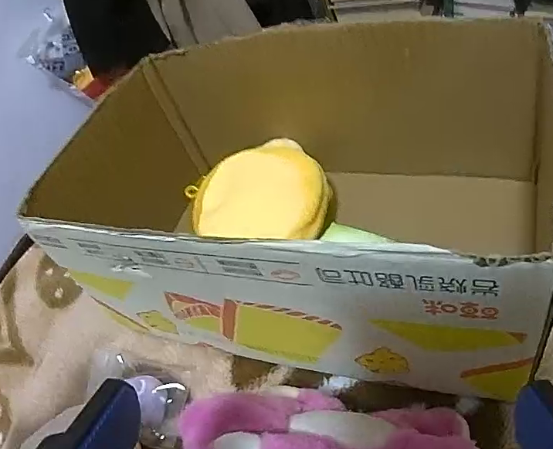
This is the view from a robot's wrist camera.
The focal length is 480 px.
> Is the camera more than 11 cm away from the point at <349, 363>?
yes
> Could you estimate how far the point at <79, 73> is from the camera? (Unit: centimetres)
101.4
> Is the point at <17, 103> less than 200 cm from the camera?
yes
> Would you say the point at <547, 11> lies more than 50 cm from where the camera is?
yes
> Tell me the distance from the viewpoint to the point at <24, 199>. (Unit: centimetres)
22.9
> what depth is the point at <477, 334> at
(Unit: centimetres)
14.9
